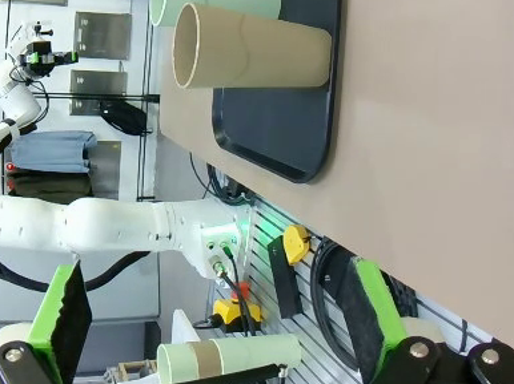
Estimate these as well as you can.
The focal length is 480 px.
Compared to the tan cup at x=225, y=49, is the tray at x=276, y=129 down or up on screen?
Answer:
down
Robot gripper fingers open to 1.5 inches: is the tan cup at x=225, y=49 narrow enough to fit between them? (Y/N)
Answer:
N
